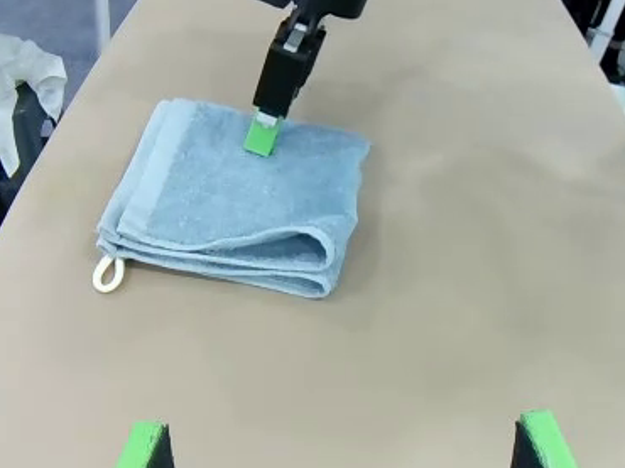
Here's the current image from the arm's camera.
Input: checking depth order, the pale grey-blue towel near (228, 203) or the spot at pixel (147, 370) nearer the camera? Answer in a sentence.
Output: Of the pale grey-blue towel near (228, 203) and the spot at pixel (147, 370), the shallower in depth is the spot at pixel (147, 370).
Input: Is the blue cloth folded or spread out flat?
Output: The blue cloth is folded.
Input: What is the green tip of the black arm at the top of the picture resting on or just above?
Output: It is on or just above the blue towel.
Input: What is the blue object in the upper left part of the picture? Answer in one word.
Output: Towel
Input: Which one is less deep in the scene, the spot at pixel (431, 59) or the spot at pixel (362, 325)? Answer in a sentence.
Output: The spot at pixel (431, 59) and the spot at pixel (362, 325) differ in depth, and the closer of them is the spot at pixel (362, 325).
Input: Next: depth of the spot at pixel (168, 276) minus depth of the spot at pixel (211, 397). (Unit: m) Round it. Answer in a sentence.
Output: In this image, the spot at pixel (168, 276) is behind the spot at pixel (211, 397) by roughly 0.06 meters.
